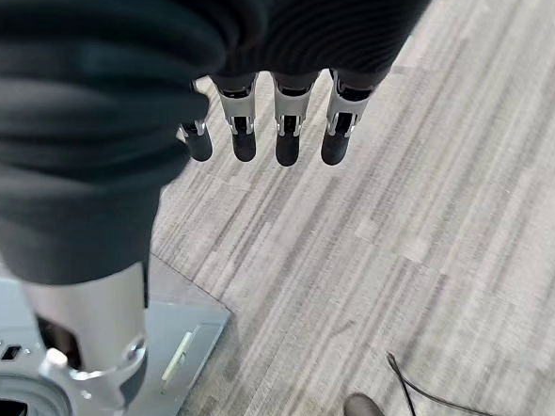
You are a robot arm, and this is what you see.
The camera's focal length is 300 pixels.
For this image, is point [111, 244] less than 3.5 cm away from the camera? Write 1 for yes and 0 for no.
0
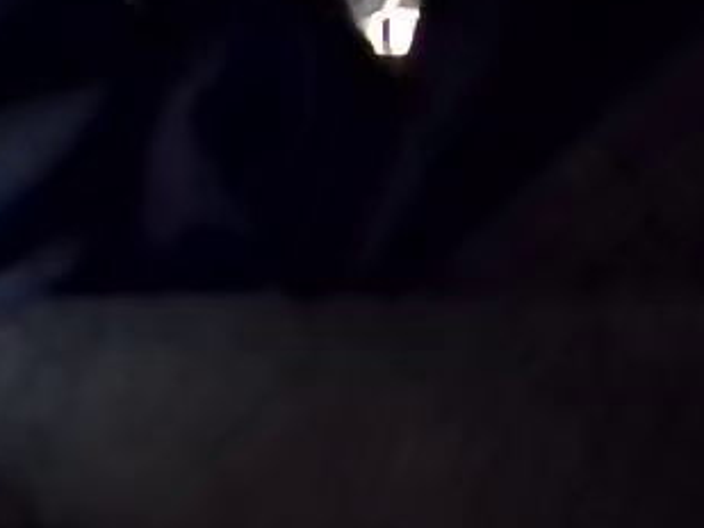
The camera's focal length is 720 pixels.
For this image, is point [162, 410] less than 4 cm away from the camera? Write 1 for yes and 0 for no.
0
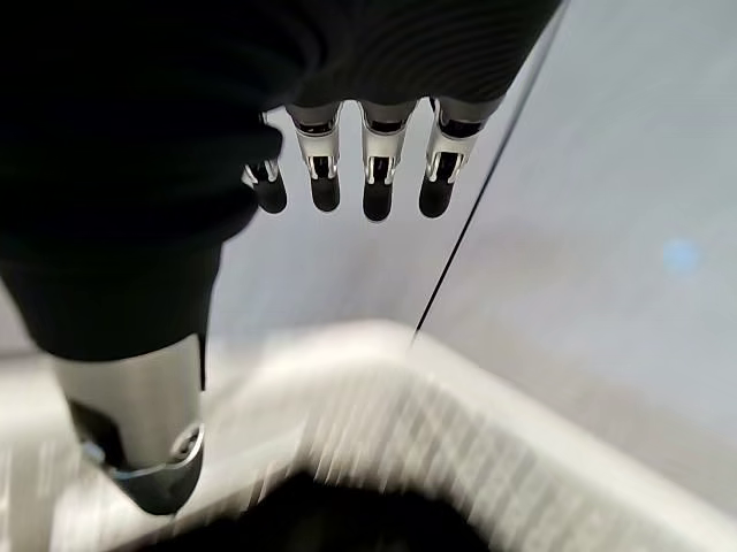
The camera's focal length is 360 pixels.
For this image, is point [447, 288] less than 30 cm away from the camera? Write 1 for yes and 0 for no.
0
